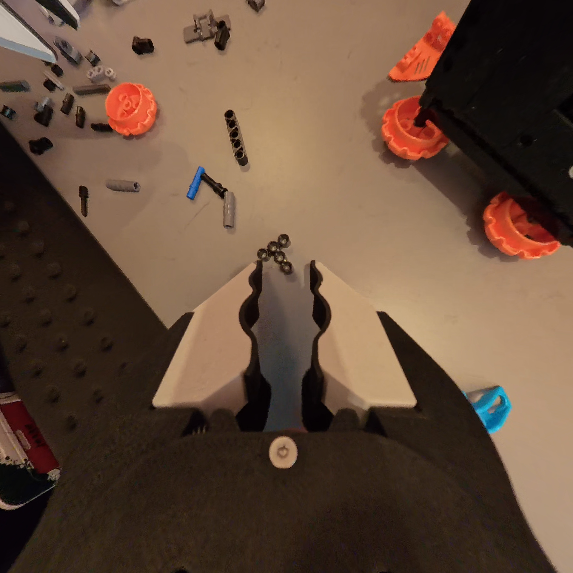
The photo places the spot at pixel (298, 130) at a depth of 0.168m.
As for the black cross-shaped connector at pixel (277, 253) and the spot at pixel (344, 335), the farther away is the black cross-shaped connector at pixel (277, 253).
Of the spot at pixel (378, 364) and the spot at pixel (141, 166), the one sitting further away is the spot at pixel (141, 166).
